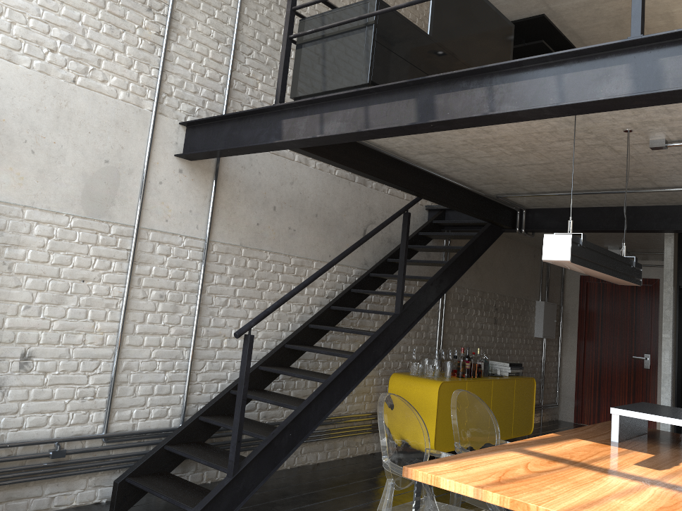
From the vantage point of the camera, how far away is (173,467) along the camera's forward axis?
4.12m

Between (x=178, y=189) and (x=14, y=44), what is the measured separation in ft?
4.41

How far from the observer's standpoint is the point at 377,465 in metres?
5.67

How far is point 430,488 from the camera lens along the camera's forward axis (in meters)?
2.71

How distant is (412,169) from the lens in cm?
469

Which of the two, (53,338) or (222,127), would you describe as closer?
(53,338)

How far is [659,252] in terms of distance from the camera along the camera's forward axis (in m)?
8.16

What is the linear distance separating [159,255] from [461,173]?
7.74 feet

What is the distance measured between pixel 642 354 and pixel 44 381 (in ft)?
26.7

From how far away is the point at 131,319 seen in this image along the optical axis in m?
4.10

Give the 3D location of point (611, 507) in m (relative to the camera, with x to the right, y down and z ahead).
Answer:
(0.97, 0.90, 2.32)

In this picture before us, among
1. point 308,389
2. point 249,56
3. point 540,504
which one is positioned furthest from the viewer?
point 308,389

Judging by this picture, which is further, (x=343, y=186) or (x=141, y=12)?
(x=343, y=186)

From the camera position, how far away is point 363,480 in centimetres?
513

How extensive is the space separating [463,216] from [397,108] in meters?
3.50

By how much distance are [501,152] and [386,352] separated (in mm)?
1681

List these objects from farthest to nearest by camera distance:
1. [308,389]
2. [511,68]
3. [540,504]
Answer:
1. [308,389]
2. [511,68]
3. [540,504]

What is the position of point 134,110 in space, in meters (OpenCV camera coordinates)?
(-1.35, -0.95, 4.04)

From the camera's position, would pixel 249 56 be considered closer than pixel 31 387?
No

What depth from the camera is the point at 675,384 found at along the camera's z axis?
241 inches

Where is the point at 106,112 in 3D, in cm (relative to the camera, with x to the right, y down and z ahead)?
(-148, -91, 389)

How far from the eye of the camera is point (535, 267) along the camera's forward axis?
29.5 ft

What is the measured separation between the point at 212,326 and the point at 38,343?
1246 mm
